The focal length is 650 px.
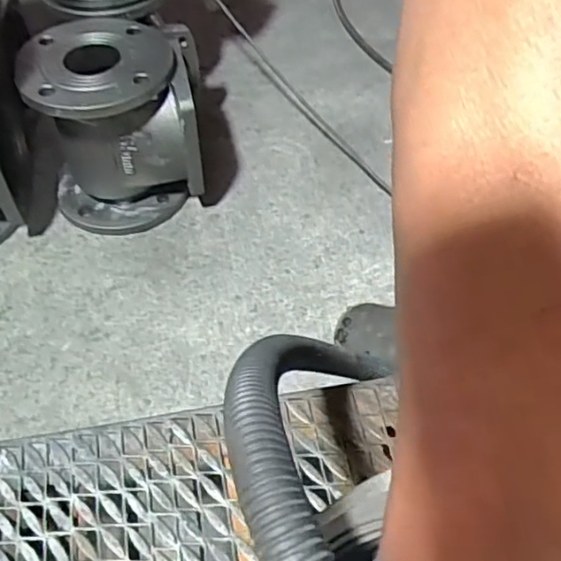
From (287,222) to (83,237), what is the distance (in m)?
0.253

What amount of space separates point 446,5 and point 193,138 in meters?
0.572

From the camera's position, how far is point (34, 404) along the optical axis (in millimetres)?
675

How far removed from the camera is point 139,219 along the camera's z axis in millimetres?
810

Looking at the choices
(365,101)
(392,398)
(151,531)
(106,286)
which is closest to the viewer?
(151,531)

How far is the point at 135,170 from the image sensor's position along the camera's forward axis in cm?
75.9

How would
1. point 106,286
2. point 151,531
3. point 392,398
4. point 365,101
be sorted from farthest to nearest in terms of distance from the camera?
point 365,101, point 106,286, point 392,398, point 151,531

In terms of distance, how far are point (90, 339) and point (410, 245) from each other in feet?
1.984

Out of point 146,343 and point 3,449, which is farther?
point 146,343

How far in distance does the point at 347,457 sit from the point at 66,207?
530mm

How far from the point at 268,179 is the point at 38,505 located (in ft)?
1.772

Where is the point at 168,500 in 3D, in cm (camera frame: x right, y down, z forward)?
(-7.4, 14.5, 42.7)

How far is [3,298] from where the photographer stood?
75.5cm

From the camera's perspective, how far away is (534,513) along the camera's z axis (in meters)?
0.135

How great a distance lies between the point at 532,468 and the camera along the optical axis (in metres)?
0.139

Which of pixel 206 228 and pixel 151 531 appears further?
pixel 206 228

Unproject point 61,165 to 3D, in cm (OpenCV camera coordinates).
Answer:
(-29.9, -15.6, 88.8)

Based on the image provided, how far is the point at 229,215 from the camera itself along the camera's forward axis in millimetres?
824

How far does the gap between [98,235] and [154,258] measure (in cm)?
7.9

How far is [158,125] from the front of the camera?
0.718 metres

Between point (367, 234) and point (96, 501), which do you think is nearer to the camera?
point (96, 501)

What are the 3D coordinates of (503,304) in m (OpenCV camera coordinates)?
(0.053, 0.006, 0.155)

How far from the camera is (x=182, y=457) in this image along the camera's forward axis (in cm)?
44.3
